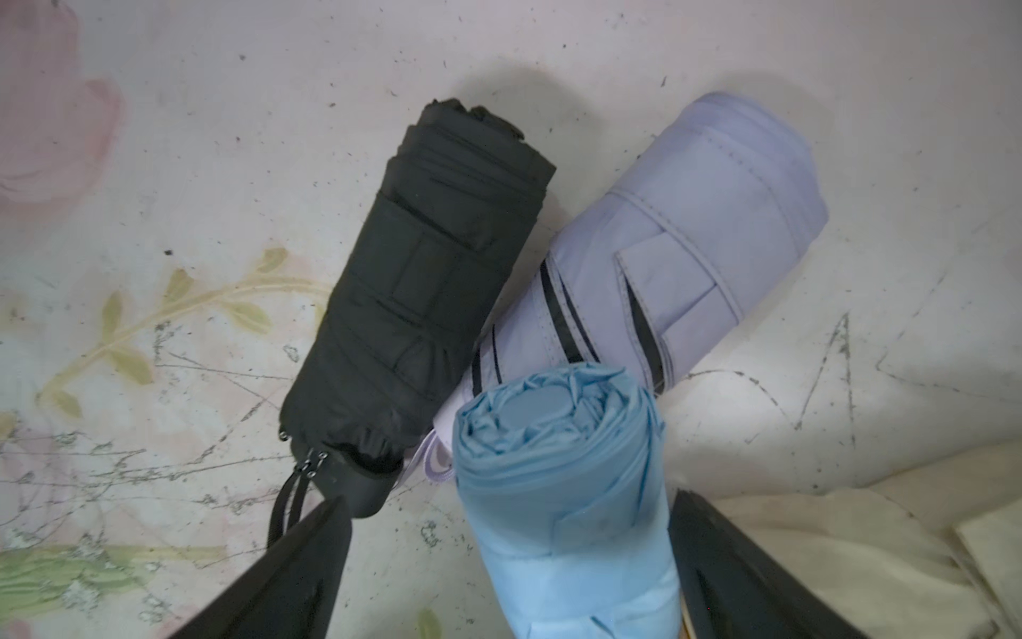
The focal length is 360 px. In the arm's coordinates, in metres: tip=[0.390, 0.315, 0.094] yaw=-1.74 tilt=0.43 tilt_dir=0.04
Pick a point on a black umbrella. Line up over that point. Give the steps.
Black umbrella: pixel (421, 287)
Going straight down, the gripper lands at: (508, 516)
Offset right in the picture ≈ -0.034 m
Offset up in the picture ≈ 0.057 m
Picture right, in the arm's axes = (cos(yaw), sin(yaw)) = (cos(-1.74), sin(-1.74)) = (-0.168, -0.986)
Picture up, in the arm's axes = (-sin(yaw), cos(yaw)) = (0.986, -0.168)
Move = offset right * picture right + offset up * picture up = -0.034 * (-0.168, -0.986) + 0.057 * (0.986, -0.168) = (0.062, 0.024) m
New position = tip + move = (0.390, 0.315) + (0.062, 0.024) = (0.452, 0.339) m
Length of the move = sqrt(0.062^2 + 0.024^2) = 0.066 m
Already lined up (within 0.02 m)? 0.066 >= 0.02, so no
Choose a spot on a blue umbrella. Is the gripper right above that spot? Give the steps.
Blue umbrella: pixel (563, 497)
Going straight down, the gripper lands at: (508, 516)
Offset right in the picture ≈ 0.014 m
Offset up in the picture ≈ 0.009 m
Picture right, in the arm's axes = (cos(yaw), sin(yaw)) = (cos(-1.74), sin(-1.74)) = (-0.168, -0.986)
Picture up, in the arm's axes = (-sin(yaw), cos(yaw)) = (0.986, -0.168)
Move = offset right * picture right + offset up * picture up = 0.014 * (-0.168, -0.986) + 0.009 * (0.986, -0.168) = (0.007, -0.015) m
New position = tip + move = (0.390, 0.315) + (0.007, -0.015) = (0.397, 0.300) m
Length of the move = sqrt(0.007^2 + (-0.015)^2) = 0.017 m
Lined up (within 0.02 m)? 0.017 < 0.02, so yes
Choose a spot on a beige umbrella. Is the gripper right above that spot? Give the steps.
Beige umbrella: pixel (819, 531)
Going straight down, the gripper lands at: (508, 516)
Offset right in the picture ≈ 0.104 m
Offset up in the picture ≈ -0.019 m
Picture right, in the arm's axes = (cos(yaw), sin(yaw)) = (cos(-1.74), sin(-1.74)) = (-0.168, -0.986)
Picture up, in the arm's axes = (-sin(yaw), cos(yaw)) = (0.986, -0.168)
Move = offset right * picture right + offset up * picture up = 0.104 * (-0.168, -0.986) + (-0.019) * (0.986, -0.168) = (-0.036, -0.099) m
New position = tip + move = (0.390, 0.315) + (-0.036, -0.099) = (0.354, 0.216) m
Length of the move = sqrt((-0.036)^2 + (-0.099)^2) = 0.105 m
Lined up (within 0.02 m)? 0.105 >= 0.02, so no
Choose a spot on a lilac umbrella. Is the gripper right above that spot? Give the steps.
Lilac umbrella: pixel (692, 221)
Going straight down, the gripper lands at: (508, 516)
Offset right in the picture ≈ 0.056 m
Offset up in the picture ≈ 0.077 m
Picture right, in the arm's axes = (cos(yaw), sin(yaw)) = (cos(-1.74), sin(-1.74)) = (-0.168, -0.986)
Picture up, in the arm's axes = (-sin(yaw), cos(yaw)) = (0.986, -0.168)
Move = offset right * picture right + offset up * picture up = 0.056 * (-0.168, -0.986) + 0.077 * (0.986, -0.168) = (0.067, -0.068) m
New position = tip + move = (0.390, 0.315) + (0.067, -0.068) = (0.457, 0.247) m
Length of the move = sqrt(0.067^2 + (-0.068)^2) = 0.095 m
Lined up (within 0.02 m)? 0.095 >= 0.02, so no
